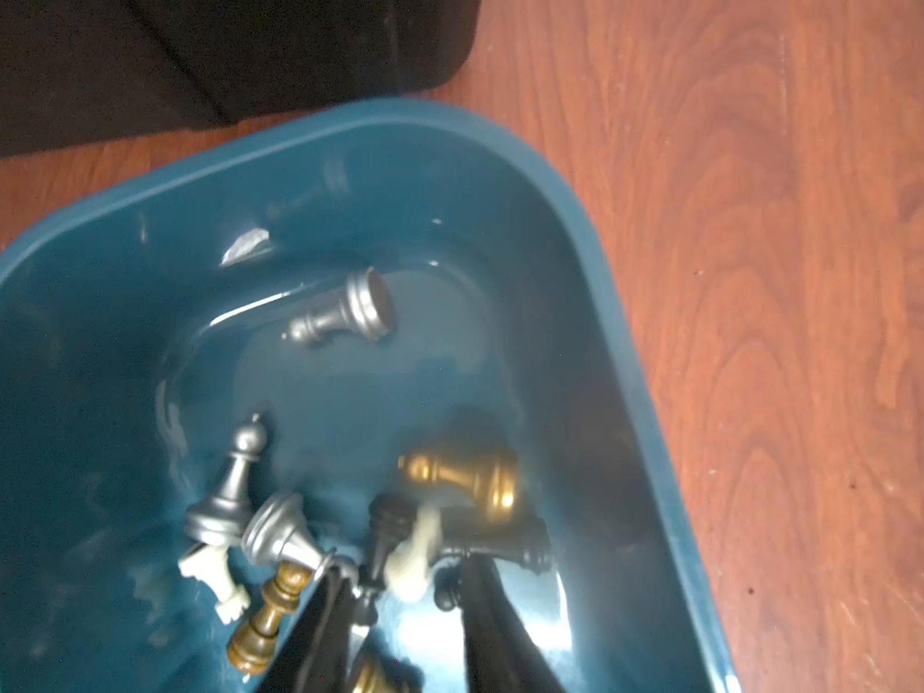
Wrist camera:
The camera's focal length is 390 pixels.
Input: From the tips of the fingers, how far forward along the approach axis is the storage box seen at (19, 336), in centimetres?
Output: around 3.5cm
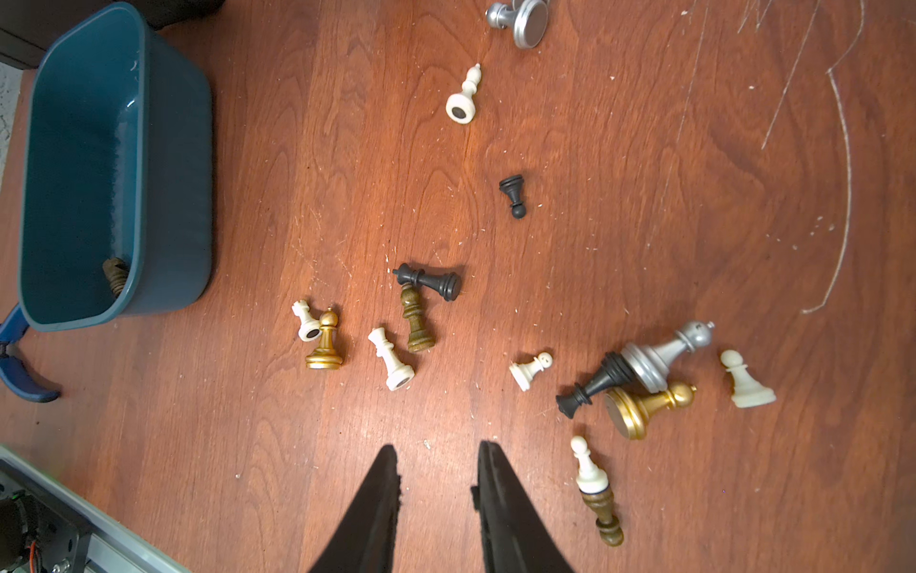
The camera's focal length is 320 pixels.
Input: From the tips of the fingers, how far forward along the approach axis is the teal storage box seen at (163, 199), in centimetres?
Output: around 18.1cm
